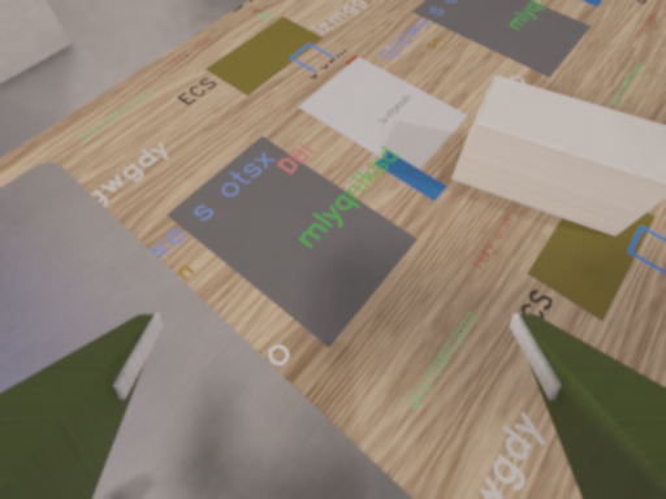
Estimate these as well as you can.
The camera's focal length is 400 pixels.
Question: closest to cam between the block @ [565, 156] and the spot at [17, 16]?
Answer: The block @ [565, 156].

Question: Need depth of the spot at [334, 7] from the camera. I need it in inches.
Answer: 10.5 inches.

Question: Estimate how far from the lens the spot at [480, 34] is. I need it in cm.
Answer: 25.5 centimetres.

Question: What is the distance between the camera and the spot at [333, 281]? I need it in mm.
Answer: 173 millimetres.

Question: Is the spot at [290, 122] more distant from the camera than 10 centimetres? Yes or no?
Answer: Yes.

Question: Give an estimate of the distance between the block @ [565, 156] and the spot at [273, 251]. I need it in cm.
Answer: 12.9 centimetres.

